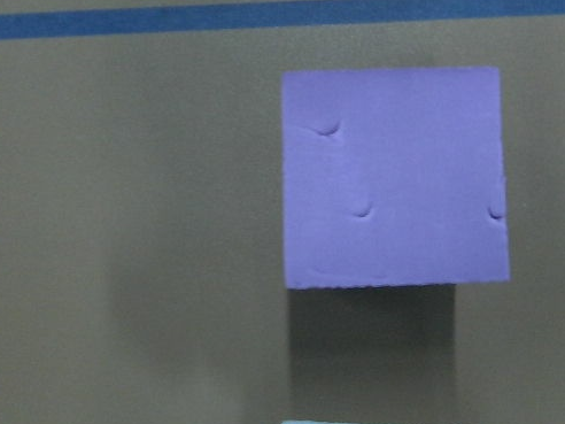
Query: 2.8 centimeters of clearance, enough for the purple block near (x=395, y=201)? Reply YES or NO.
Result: NO.
